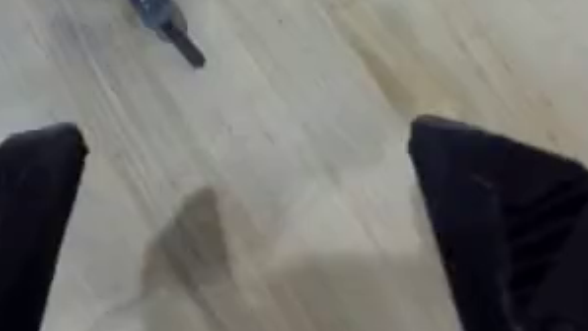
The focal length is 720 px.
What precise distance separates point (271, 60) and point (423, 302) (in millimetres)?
141

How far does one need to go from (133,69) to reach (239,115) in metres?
0.061

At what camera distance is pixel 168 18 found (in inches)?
13.69

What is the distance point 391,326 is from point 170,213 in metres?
0.120

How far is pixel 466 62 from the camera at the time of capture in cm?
36.9

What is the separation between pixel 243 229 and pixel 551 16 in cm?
18.9

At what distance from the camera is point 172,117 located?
36.7 cm

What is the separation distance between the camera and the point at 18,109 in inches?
14.47

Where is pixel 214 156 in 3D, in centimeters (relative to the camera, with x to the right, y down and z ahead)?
(-4.1, -0.5, 36.6)

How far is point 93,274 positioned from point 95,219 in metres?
0.027

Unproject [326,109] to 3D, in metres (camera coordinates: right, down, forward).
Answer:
(0.016, -0.029, 0.368)

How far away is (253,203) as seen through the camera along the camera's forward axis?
36.5 centimetres

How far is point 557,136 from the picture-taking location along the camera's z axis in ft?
1.204

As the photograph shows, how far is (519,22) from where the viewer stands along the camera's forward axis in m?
0.370

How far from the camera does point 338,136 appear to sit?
367mm

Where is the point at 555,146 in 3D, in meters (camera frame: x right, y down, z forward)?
(0.128, -0.010, 0.367)

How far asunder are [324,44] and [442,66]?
6.1 centimetres

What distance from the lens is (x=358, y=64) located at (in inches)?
14.53
